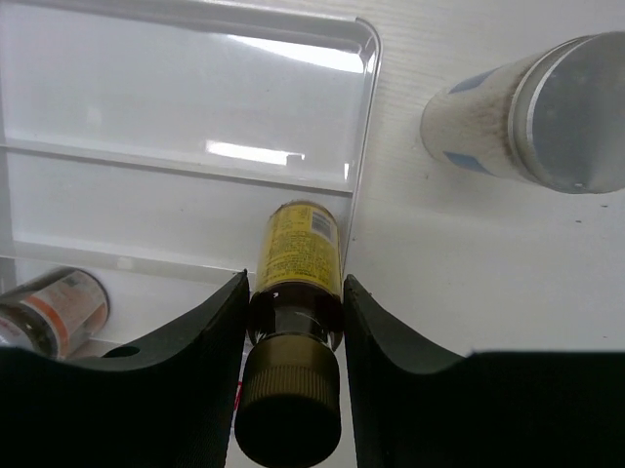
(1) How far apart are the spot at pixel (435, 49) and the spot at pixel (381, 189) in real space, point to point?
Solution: 10.5 centimetres.
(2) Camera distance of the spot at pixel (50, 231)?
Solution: 29.9 centimetres.
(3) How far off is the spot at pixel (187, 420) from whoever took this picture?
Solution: 7.0 centimetres.
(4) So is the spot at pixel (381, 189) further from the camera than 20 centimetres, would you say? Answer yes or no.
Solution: Yes.
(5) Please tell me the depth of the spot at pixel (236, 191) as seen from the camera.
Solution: 28.9 centimetres.
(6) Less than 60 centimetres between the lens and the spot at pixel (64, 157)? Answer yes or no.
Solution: Yes.
